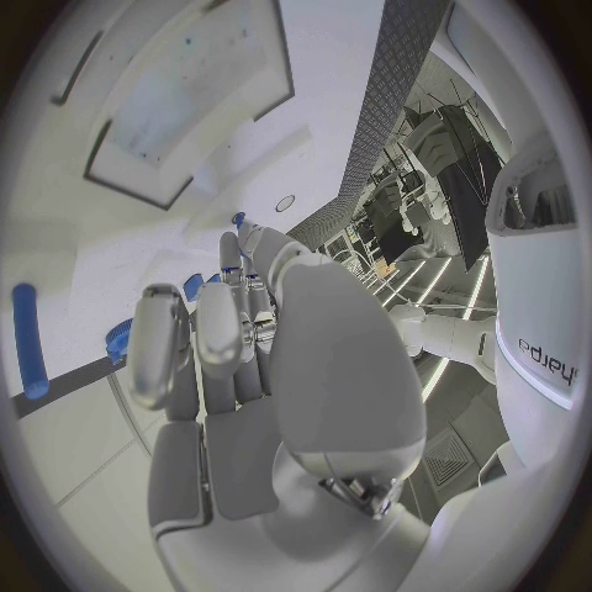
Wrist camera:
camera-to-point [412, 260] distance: 335.5 cm.
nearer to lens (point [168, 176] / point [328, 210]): Point [168, 176].
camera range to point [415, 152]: 97.9 cm.
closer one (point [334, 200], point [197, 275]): Point [197, 275].
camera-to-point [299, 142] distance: 9.8 cm.
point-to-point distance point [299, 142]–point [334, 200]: 18.9 cm.
